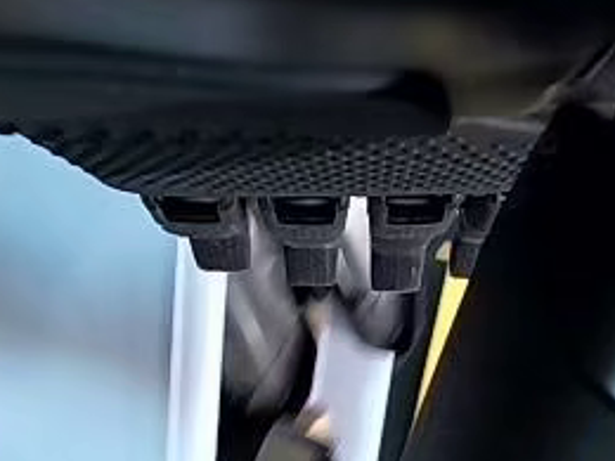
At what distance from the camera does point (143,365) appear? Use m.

The depth is 0.50m.

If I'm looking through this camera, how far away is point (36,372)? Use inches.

Estimated at 22in.

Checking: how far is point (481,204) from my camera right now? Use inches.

The depth is 5in.

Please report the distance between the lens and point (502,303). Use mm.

It's roughly 60mm from the lens.

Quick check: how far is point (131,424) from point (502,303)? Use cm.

Looks like 49cm.

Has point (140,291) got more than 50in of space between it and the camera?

No.

